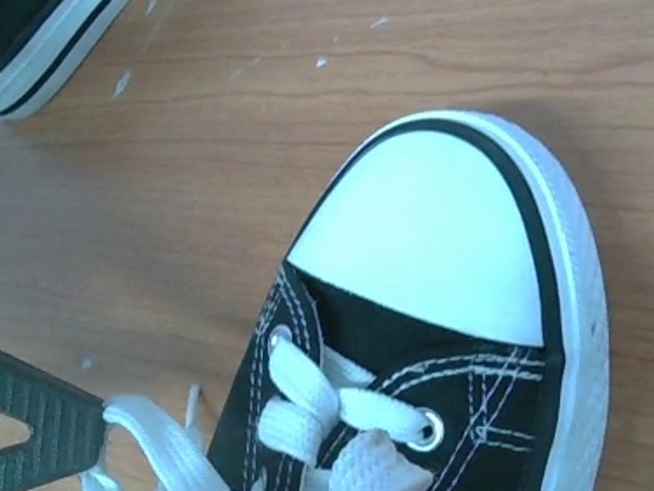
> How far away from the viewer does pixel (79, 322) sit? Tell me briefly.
Looks like 0.26 m.
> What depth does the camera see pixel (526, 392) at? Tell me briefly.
0.14 m, roughly.
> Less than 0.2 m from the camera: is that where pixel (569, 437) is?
Yes
